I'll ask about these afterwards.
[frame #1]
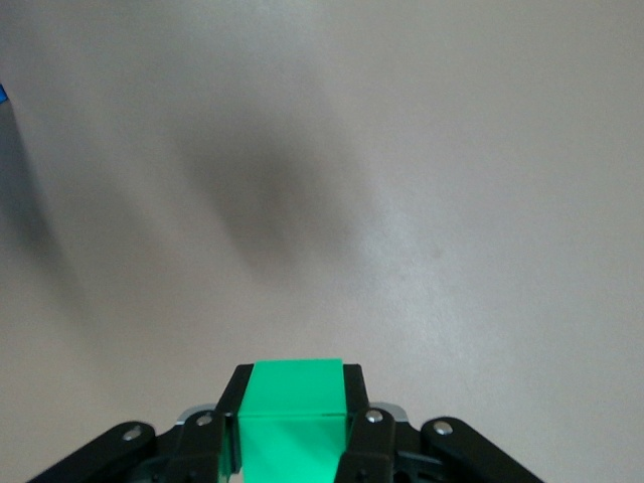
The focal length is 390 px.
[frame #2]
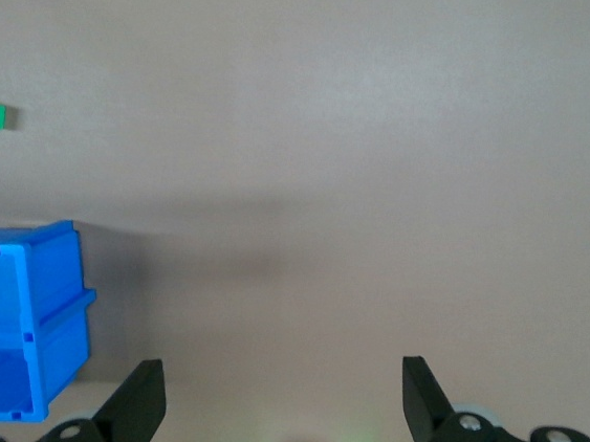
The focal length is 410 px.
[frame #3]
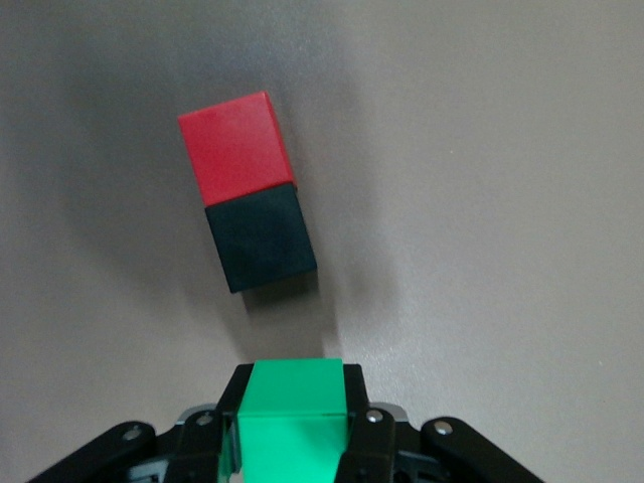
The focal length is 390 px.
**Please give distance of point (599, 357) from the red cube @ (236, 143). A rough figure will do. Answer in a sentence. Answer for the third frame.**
The direct distance between point (599, 357) and the red cube @ (236, 143) works out to 20 cm.

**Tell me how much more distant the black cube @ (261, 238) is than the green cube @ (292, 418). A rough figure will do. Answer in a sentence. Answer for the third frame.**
From the camera, the black cube @ (261, 238) is more distant than the green cube @ (292, 418) by 3 cm.

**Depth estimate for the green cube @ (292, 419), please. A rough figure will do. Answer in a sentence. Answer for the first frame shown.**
The photo places the green cube @ (292, 419) at a depth of 12 cm.

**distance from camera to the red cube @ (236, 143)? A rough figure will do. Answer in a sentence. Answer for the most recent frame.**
The distance between the lens and the red cube @ (236, 143) is 14 cm.

